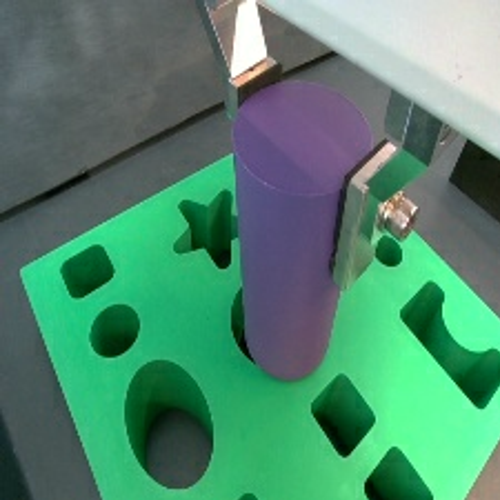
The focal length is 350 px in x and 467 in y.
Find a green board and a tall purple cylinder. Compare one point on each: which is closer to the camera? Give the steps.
Green board: at (365, 461), depth: about 17.5 cm
Tall purple cylinder: at (294, 143), depth: about 12.1 cm
Compare the depths: 12.1 < 17.5
Closer to the camera: tall purple cylinder
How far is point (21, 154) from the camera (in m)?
0.29
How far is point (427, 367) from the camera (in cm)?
20.3
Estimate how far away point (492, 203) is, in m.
0.34
